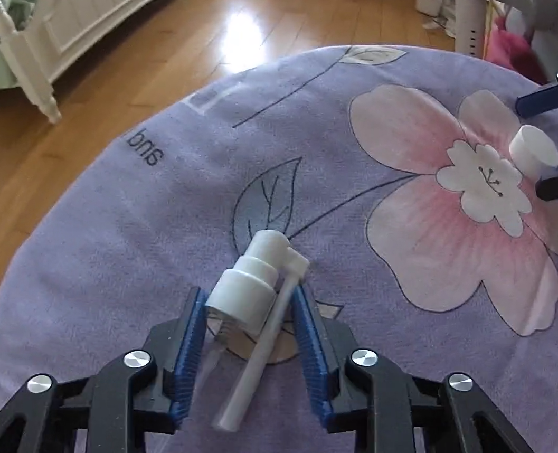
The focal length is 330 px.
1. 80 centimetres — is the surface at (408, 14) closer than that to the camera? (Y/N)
N
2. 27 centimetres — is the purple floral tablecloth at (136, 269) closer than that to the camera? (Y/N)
Y
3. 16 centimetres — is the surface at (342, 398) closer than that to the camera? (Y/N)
Y
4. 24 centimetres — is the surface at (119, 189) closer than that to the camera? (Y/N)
Y
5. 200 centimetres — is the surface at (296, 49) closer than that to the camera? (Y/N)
Y
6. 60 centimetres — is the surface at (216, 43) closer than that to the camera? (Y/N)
N
